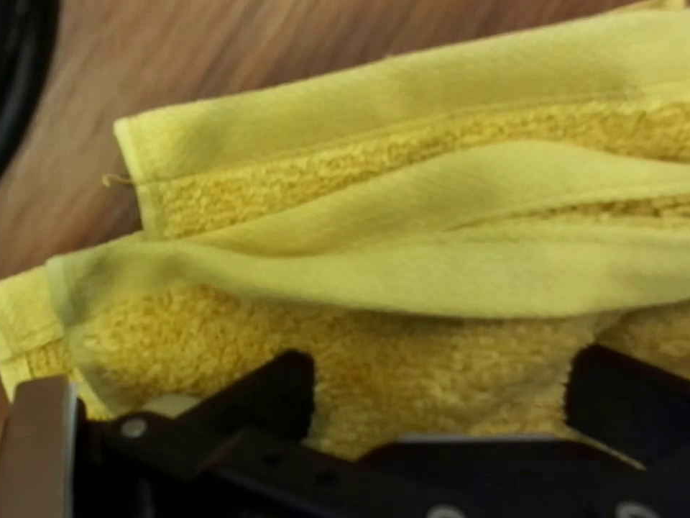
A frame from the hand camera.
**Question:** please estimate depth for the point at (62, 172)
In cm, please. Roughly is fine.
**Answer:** ~14 cm

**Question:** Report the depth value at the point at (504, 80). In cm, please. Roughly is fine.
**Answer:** ~13 cm

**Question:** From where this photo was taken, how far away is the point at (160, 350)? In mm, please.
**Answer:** ~132 mm

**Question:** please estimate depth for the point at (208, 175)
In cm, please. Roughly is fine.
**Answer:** ~13 cm

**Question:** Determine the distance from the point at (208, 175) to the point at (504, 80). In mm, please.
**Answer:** ~75 mm

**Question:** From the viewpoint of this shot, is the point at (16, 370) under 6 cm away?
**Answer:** No

